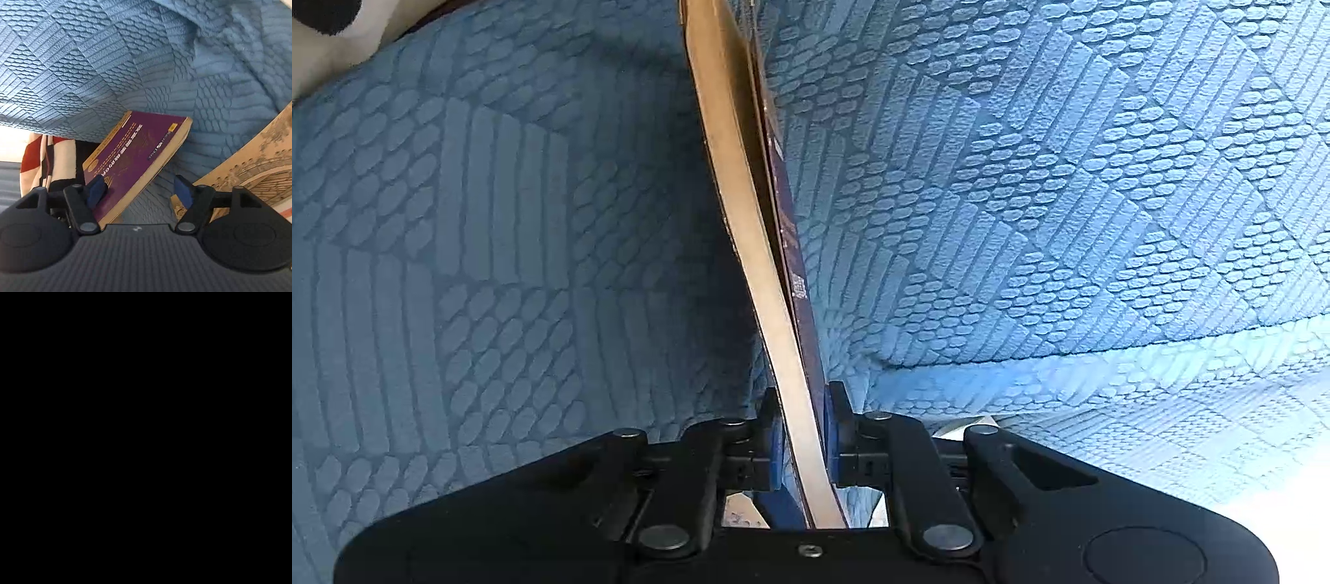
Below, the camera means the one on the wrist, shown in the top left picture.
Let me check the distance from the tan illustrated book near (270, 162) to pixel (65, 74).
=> 29.4 centimetres.
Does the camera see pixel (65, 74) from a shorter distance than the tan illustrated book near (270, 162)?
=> No.
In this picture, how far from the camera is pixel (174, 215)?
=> 22.1 centimetres.
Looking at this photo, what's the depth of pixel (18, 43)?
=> 15.3 centimetres.
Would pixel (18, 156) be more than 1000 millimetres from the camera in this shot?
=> Yes.
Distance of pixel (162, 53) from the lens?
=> 21.6 centimetres.
